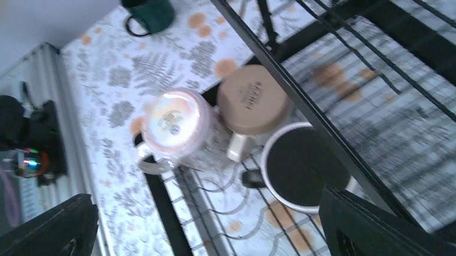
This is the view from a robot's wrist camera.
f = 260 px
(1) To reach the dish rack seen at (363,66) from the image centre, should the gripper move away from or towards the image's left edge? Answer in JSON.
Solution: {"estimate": "away from"}
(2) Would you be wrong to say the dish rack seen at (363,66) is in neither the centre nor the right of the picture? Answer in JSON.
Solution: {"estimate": "yes"}
